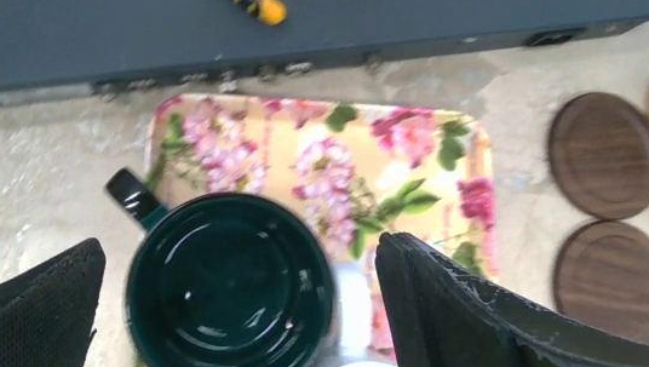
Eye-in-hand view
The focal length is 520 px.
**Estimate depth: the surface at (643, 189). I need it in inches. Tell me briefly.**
Estimated at 15.0 inches.

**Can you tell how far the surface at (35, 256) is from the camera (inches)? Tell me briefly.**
The depth is 11.0 inches.

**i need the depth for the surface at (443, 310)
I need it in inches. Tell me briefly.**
Roughly 4.0 inches from the viewpoint.

